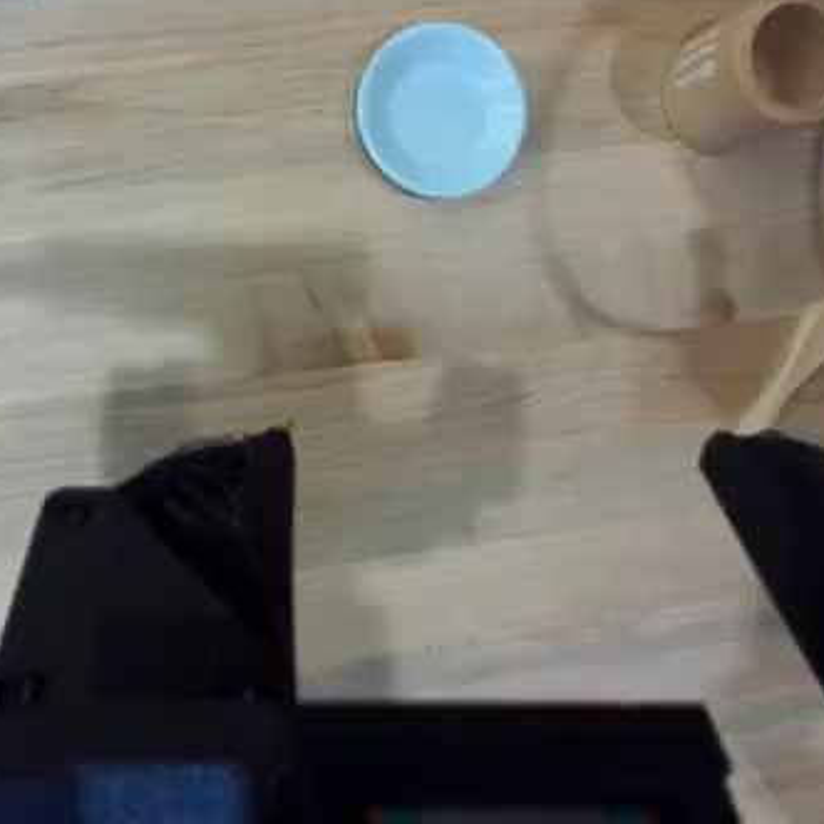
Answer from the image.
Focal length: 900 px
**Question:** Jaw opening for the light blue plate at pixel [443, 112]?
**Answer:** 7.8 cm

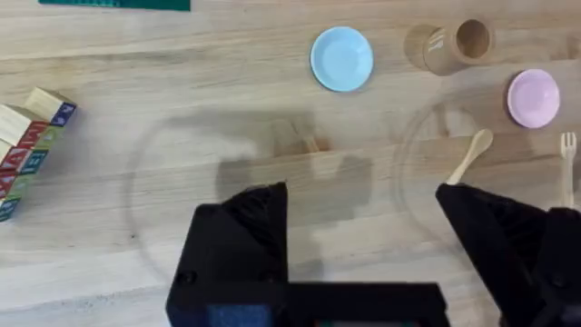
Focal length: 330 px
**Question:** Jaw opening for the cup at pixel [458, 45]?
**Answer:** 5.2 cm

